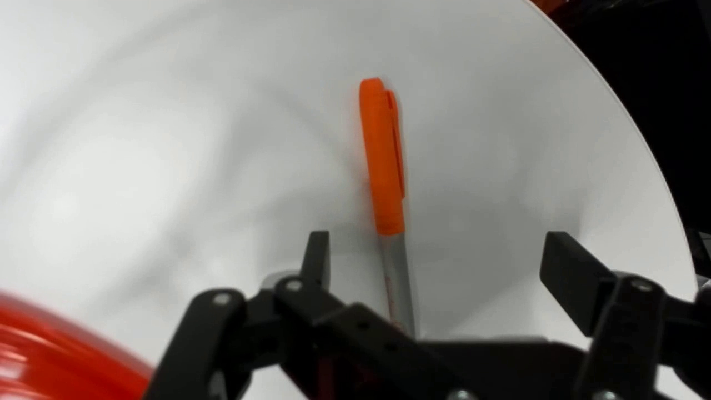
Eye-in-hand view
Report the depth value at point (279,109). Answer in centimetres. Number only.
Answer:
15.9
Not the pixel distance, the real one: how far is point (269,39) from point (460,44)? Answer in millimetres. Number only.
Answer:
78
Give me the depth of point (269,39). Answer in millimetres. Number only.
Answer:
153
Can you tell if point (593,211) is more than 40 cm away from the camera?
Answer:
no
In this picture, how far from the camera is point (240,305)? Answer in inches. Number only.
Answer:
4.2
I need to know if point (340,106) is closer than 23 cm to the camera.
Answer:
yes
